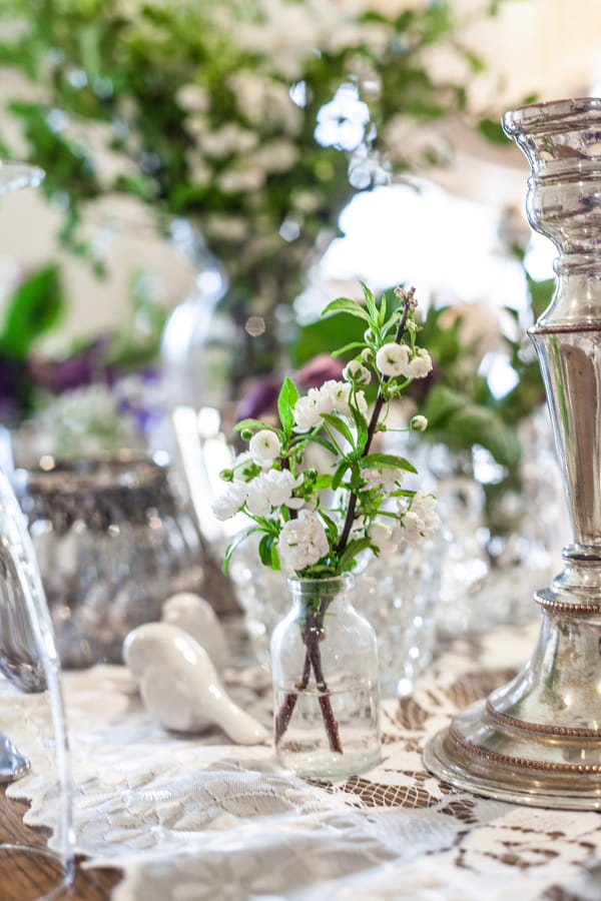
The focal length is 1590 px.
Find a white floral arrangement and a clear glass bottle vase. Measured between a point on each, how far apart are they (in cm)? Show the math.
White floral arrangement: at (352, 472), depth ~ 72.9 cm
Clear glass bottle vase: at (325, 682), depth ~ 73.6 cm
Offset across the image ~ 9.8 cm
Depth offset = 73.6 - 72.9 = 0.7 cm
Distance = sqrt(offset across the image**2 + depth offset**2) = sqrt(9.8**2 + 0.7**2) = 9.8 cm
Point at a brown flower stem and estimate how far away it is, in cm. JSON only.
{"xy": [316, 625], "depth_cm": 73.7}
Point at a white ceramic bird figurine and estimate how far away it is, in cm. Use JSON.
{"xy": [184, 684], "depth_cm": 80.0}
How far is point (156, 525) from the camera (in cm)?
98.7
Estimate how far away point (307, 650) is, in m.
0.74
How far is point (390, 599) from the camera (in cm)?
86.9
